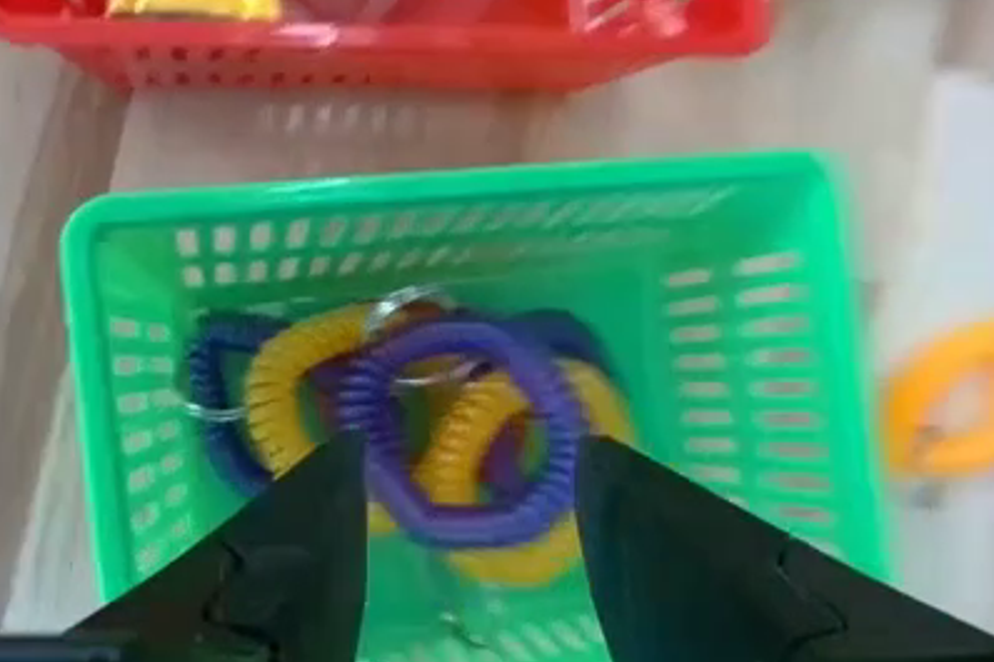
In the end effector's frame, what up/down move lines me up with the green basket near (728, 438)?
down by 3.4 cm
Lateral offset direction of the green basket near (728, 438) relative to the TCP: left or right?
right
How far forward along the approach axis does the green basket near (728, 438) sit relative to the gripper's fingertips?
8.0 cm
